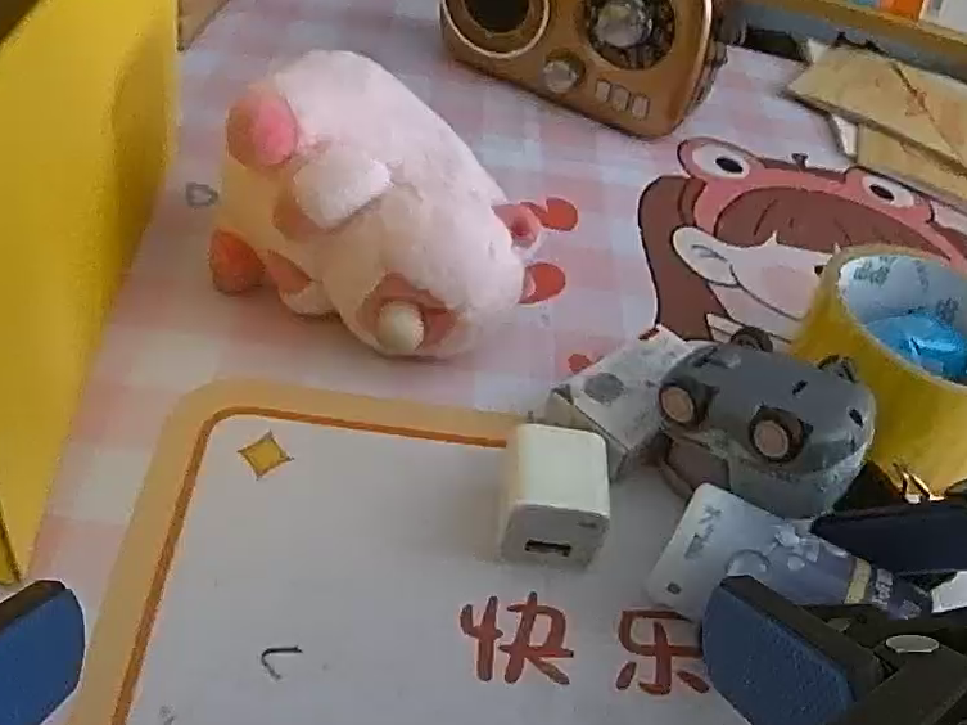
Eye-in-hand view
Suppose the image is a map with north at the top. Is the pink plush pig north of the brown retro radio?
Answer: No
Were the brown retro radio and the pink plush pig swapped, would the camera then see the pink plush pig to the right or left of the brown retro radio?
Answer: Right
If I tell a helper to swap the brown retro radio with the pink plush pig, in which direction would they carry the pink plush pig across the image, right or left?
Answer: Right
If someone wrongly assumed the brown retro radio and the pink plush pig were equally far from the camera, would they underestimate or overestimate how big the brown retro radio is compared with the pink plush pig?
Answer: Underestimate
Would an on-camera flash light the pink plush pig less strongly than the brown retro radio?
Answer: No
